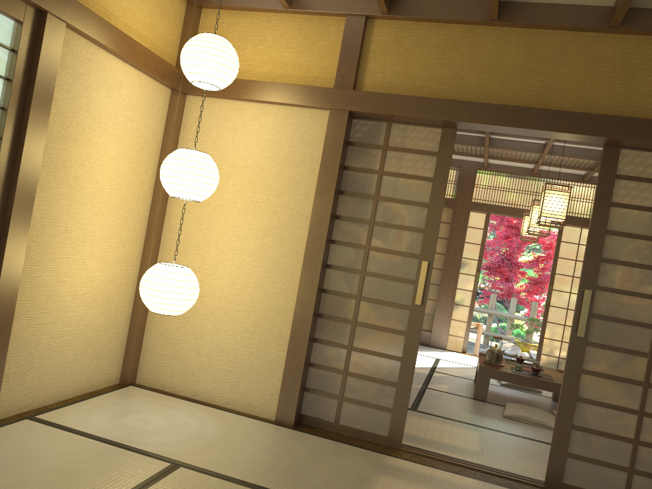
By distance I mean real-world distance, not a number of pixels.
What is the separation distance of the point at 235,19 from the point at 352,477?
328 centimetres

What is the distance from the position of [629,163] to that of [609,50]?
716 millimetres

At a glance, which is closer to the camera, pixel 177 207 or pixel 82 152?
pixel 82 152

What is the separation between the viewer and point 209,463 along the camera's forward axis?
305cm

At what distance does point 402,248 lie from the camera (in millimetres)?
3943

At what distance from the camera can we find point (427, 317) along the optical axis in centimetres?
901

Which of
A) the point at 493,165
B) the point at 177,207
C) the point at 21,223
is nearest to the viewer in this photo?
the point at 21,223

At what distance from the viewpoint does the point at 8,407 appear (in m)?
3.22

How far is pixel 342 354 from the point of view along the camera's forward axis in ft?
13.2

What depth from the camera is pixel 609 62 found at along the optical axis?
11.6 feet

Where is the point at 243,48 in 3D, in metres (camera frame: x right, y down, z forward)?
(-0.61, -1.46, 4.20)

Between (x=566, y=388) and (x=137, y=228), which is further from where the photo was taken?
(x=137, y=228)

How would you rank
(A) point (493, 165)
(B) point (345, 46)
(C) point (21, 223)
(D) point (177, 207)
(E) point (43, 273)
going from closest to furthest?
(C) point (21, 223) → (E) point (43, 273) → (B) point (345, 46) → (D) point (177, 207) → (A) point (493, 165)

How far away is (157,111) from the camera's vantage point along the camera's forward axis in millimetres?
4108

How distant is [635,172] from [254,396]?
295cm

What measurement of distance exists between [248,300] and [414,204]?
1.37m

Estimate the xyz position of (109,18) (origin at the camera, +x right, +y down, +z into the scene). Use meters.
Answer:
(-1.33, -1.39, 3.47)

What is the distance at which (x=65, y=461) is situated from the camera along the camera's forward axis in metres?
2.78

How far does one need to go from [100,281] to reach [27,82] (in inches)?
55.1

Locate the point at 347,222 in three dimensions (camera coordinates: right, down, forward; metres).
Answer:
(0.16, -0.16, 4.06)

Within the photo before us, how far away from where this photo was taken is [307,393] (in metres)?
4.07

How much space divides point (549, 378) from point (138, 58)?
4.76 metres
